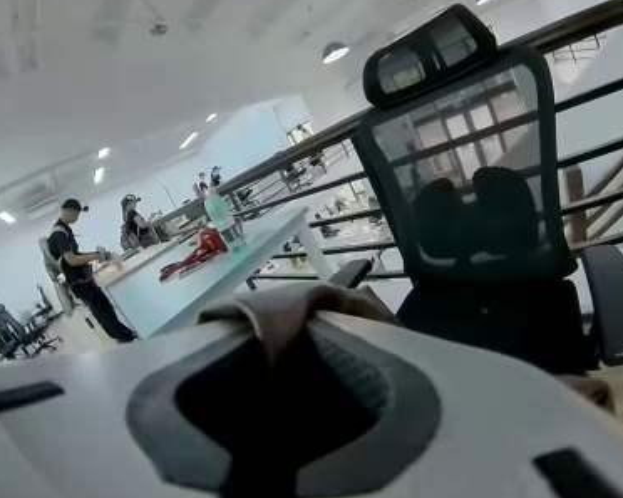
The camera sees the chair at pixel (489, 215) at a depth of 22.2 in.
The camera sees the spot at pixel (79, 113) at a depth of 74.9 in.
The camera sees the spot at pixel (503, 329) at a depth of 20.7 in.
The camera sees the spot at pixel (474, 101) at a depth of 18.5 in.
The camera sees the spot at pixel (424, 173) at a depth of 25.0 in.
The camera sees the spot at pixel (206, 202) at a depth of 34.7 in.
